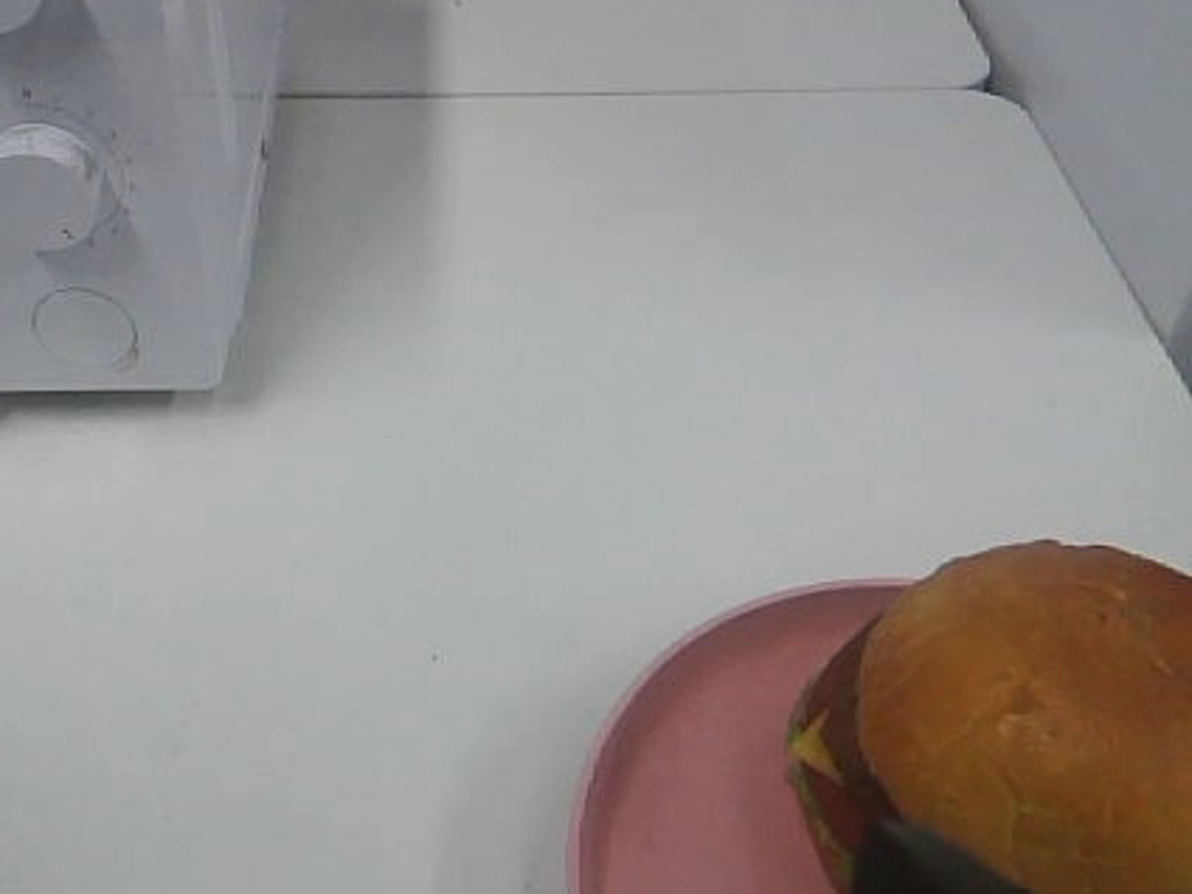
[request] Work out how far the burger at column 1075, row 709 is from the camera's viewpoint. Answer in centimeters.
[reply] 29.7 centimeters
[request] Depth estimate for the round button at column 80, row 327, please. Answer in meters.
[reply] 0.502 meters
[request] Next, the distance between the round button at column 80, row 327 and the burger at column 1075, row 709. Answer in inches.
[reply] 13.7 inches
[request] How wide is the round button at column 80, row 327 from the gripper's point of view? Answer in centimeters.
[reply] 3.6 centimeters
